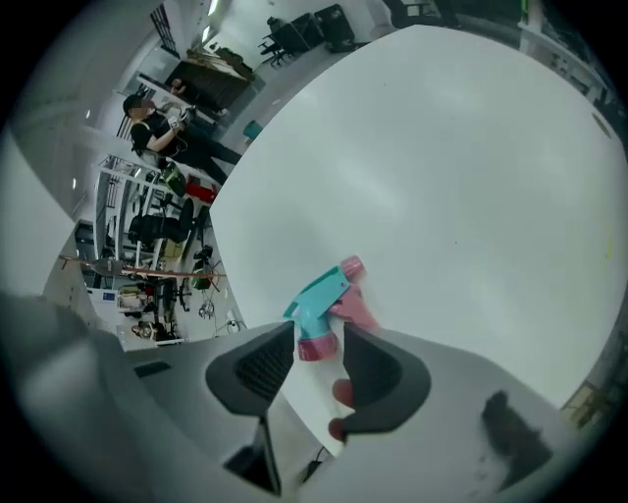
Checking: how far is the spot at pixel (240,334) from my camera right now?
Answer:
7.4 cm.
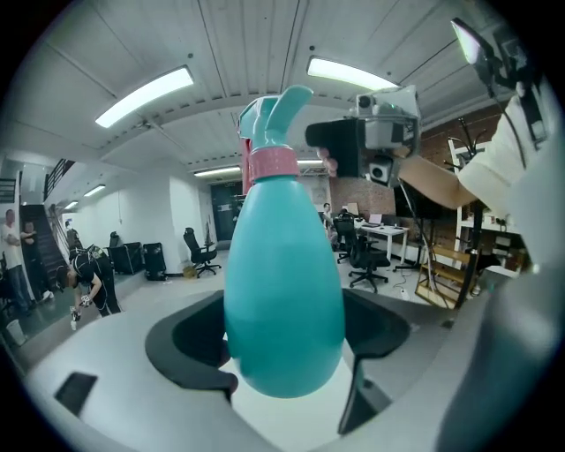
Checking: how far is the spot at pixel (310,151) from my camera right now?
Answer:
384.9 cm.
